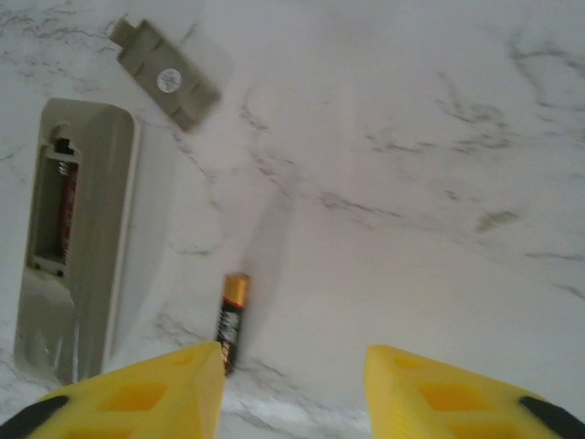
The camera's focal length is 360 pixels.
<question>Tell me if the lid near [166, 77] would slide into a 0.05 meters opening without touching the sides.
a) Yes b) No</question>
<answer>a)</answer>
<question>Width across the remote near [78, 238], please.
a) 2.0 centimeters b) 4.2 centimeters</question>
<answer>b)</answer>
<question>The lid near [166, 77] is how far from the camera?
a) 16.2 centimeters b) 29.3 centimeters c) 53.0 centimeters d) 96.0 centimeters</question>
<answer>a)</answer>
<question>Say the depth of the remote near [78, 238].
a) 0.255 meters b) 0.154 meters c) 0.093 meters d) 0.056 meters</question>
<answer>b)</answer>
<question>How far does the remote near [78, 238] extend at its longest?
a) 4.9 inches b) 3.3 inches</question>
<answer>a)</answer>
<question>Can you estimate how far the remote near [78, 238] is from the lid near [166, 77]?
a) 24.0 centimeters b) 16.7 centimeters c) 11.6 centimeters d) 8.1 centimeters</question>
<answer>d)</answer>
